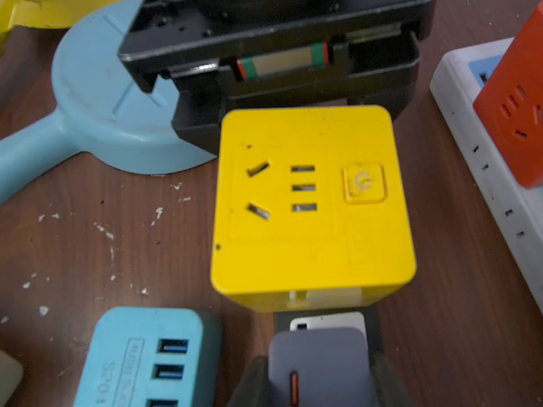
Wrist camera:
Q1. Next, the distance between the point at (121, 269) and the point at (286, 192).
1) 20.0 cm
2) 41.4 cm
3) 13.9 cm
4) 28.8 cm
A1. 3) 13.9 cm

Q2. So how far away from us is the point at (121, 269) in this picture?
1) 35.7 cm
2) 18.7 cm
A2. 2) 18.7 cm

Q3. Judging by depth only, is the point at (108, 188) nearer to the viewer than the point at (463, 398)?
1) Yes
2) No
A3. 2) No

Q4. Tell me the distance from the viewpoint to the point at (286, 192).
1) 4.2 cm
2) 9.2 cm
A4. 2) 9.2 cm

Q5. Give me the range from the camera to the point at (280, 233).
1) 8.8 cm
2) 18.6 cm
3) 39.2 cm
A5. 1) 8.8 cm

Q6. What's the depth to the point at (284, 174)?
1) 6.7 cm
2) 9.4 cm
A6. 2) 9.4 cm

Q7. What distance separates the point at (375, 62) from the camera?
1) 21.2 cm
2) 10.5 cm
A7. 2) 10.5 cm

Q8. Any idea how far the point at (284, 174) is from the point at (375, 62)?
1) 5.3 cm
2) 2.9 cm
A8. 1) 5.3 cm

